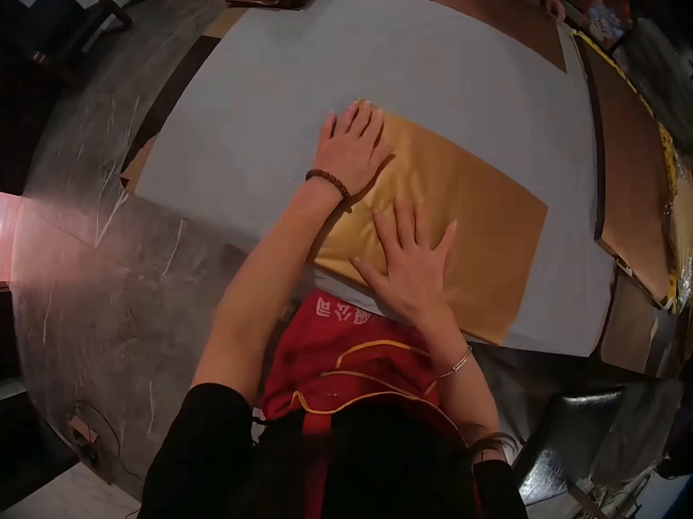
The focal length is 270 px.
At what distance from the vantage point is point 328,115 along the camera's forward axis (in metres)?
0.349

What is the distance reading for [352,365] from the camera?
1.413 feet

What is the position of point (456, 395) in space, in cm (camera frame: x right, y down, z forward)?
(13.5, 16.4, 28.1)

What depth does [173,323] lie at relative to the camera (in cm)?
85.2

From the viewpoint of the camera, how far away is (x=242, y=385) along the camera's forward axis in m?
0.221

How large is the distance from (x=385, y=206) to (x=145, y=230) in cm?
97.9

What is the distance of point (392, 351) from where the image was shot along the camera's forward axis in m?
0.445

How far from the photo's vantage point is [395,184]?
0.357 m

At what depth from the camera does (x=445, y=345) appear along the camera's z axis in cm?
29.9

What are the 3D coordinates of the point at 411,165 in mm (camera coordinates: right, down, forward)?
(91, -131, 358)

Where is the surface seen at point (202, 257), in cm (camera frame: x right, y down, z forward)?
(-49.5, -0.7, 84.8)

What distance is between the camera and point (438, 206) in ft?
1.162

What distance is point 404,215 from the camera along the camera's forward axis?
352 millimetres
